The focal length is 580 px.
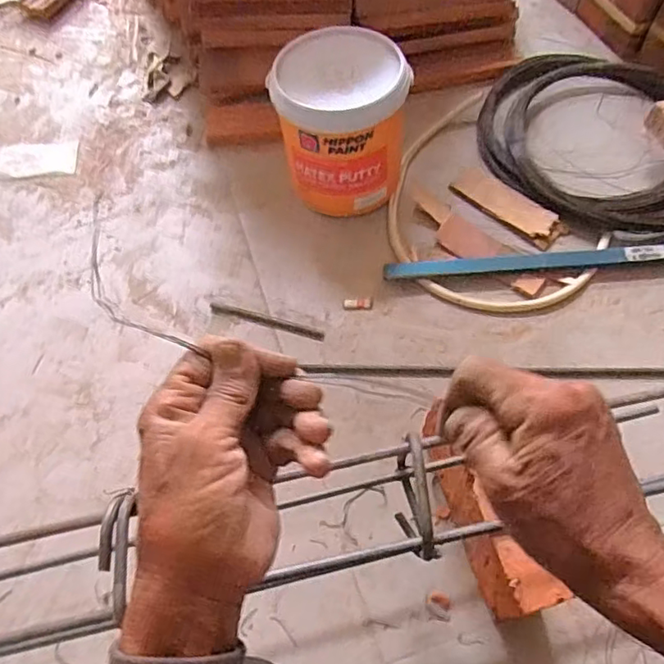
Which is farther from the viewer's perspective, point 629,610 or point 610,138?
point 610,138

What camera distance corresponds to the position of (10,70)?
2.933ft

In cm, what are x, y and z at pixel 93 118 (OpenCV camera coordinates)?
(-34.8, -31.2, 84.6)

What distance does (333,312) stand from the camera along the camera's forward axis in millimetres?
691

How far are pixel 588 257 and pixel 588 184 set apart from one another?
11.3 centimetres

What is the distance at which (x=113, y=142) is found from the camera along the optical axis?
0.824 m

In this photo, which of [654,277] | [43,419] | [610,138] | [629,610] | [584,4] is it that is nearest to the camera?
[629,610]

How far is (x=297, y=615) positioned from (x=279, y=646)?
0.098ft

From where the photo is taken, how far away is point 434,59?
84.6 centimetres

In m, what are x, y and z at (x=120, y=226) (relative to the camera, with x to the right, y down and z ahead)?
(-0.275, -0.137, 0.754)

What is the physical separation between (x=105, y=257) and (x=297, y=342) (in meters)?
0.274

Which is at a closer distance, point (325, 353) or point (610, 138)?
point (325, 353)

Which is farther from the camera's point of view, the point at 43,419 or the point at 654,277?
the point at 654,277

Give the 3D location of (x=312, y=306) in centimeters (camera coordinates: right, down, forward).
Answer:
(-2.3, -3.0, 69.6)

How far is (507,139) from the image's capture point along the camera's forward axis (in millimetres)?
800

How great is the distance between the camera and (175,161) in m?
0.810

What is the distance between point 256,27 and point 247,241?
31.6cm

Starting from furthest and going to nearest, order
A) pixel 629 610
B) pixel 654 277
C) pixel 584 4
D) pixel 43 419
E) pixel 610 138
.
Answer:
pixel 584 4, pixel 610 138, pixel 654 277, pixel 43 419, pixel 629 610

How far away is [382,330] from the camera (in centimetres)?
67.9

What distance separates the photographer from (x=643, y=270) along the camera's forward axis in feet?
2.314

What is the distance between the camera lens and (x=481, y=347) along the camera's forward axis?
26.01 inches

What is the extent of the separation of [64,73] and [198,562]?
0.890 meters

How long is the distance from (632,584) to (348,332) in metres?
0.464
